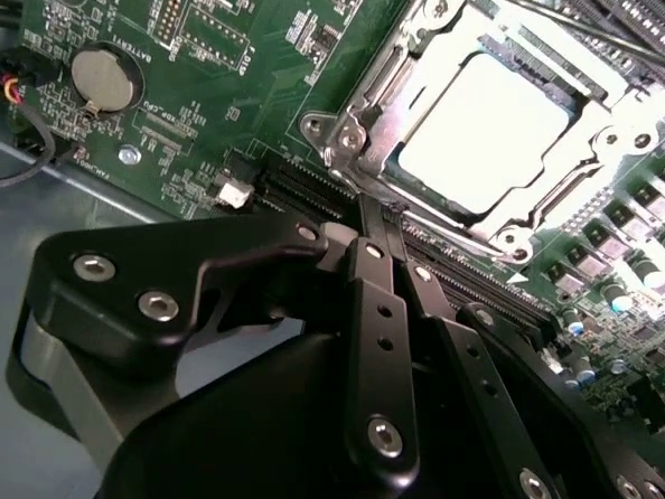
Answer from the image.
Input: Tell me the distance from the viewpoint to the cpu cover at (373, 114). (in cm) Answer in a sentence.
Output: The cpu cover at (373, 114) sits 14.2 cm from the camera.
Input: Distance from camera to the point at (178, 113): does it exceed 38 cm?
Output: No
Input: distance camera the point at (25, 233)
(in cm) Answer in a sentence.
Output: Seen from the camera, the point at (25, 233) lies at a depth of 15.3 cm.
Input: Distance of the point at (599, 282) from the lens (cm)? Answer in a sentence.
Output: The distance from the camera to the point at (599, 282) is 17.8 cm.
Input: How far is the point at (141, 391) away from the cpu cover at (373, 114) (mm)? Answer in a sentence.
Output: Measured point to point, the point at (141, 391) and the cpu cover at (373, 114) are 107 mm apart.
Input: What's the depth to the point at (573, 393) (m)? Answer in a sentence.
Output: Measured from the camera, the point at (573, 393) is 0.098 m away.
